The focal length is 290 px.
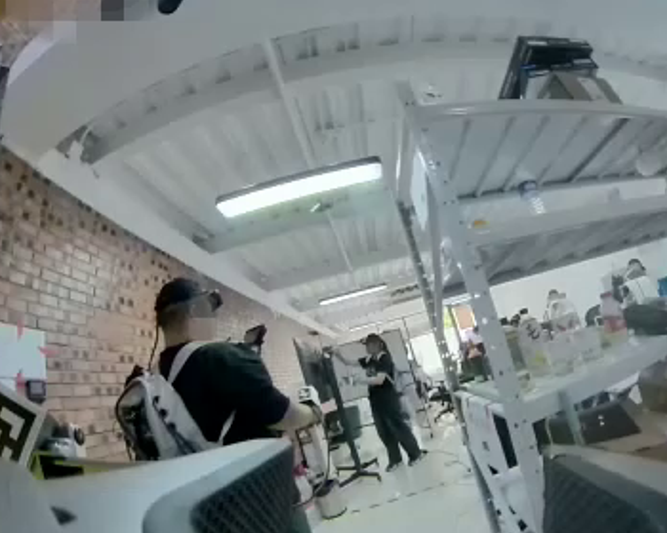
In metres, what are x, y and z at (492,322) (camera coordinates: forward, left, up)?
(0.536, -0.333, -0.116)

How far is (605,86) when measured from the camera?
30.61 inches

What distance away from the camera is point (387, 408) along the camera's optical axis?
9.385 feet

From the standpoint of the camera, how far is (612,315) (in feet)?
1.918

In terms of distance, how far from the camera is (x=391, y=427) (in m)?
2.805

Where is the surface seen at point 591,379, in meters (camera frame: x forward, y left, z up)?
(0.440, -0.566, -0.247)

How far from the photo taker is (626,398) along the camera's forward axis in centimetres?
54.7

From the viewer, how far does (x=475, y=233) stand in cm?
61.0

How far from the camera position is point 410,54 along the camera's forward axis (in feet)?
4.788

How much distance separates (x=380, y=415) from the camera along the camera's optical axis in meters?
2.896

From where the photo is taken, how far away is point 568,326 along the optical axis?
62.7 cm

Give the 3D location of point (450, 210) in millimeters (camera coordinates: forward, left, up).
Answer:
(642, -270, 140)
